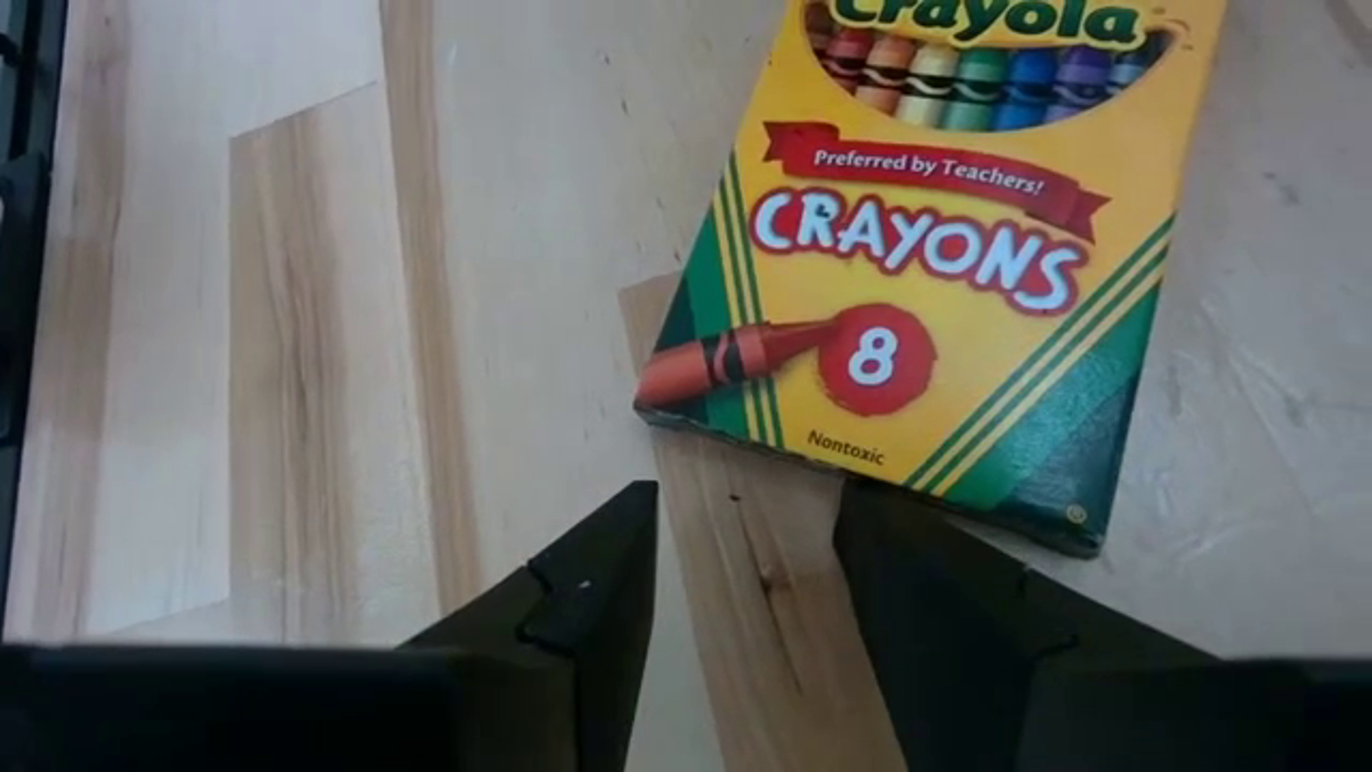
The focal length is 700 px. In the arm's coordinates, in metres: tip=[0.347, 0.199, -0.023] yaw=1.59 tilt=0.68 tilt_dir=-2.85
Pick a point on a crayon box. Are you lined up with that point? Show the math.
Crayon box: at (903, 342)
Going straight down, the gripper lands at: (754, 506)
Gap right in the picture ≈ 0.022 m
Gap up in the picture ≈ 0.019 m
Picture right, in the arm's axes = (cos(yaw), sin(yaw)) = (cos(1.59), sin(1.59)) = (-0.019, 1.000)
Picture up, in the arm's axes = (-sin(yaw), cos(yaw)) = (-1.000, -0.019)
Move = gap right * picture right + gap up * picture up = 0.022 * (-0.019, 1.000) + 0.019 * (-1.000, -0.019) = (-0.019, 0.022) m
Goal = tip + move = (0.347, 0.199) + (-0.019, 0.022) = (0.328, 0.221) m
Length of the move = sqrt((-0.019)^2 + 0.022^2) = 0.029 m
Lined up (within 0.02 m)? 0.029 >= 0.02, so no
